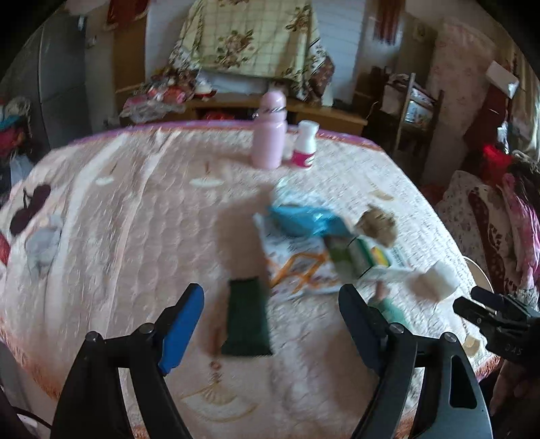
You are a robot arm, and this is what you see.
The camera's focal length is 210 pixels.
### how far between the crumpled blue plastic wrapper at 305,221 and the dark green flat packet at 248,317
roughly 12.8 centimetres

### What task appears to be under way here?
Clearing items off a table

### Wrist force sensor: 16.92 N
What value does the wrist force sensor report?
16.92 N

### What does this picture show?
A gripper reaches over a table with a patterned cloth, on which crumpled wrappers, packets and two bottles are scattered.

